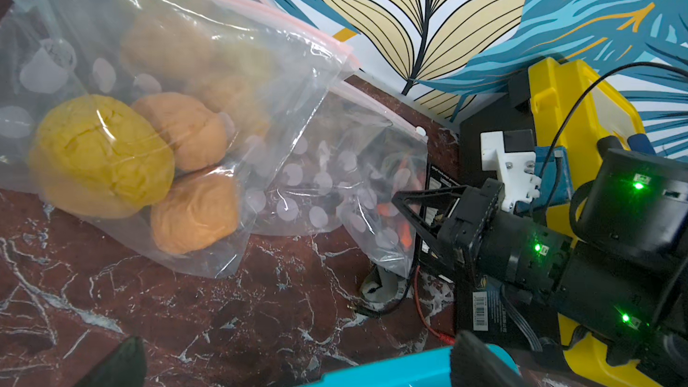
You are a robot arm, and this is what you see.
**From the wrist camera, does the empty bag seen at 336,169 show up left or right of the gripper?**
right

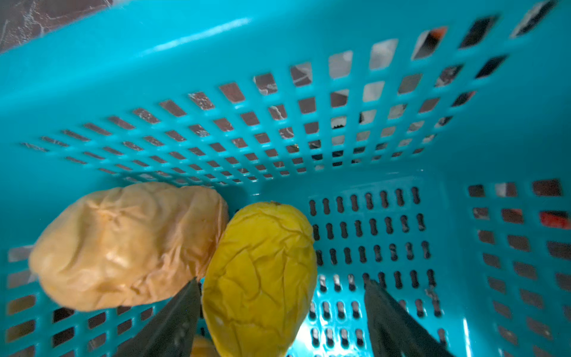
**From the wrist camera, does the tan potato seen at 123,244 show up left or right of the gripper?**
left

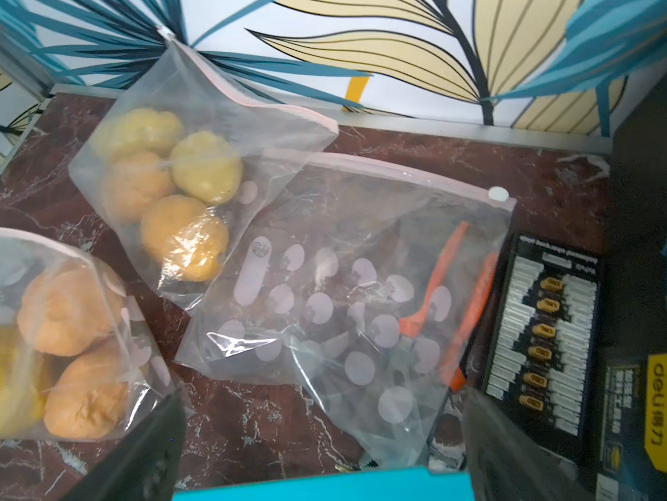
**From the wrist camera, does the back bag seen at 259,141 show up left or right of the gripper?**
left

